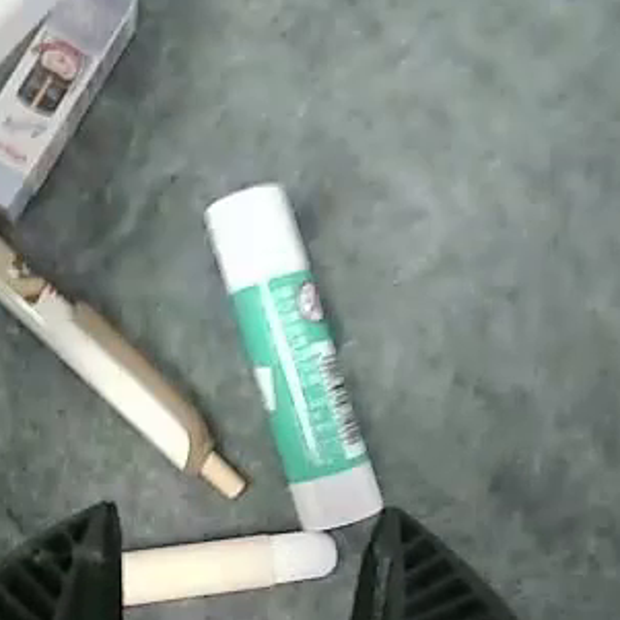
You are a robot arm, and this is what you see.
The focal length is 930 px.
How long is it, the glue stick? (in cm) Format: JSON
Answer: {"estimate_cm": 8.2}
I'm curious how wide the glue stick is. (in cm) Format: JSON
Answer: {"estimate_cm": 2.0}
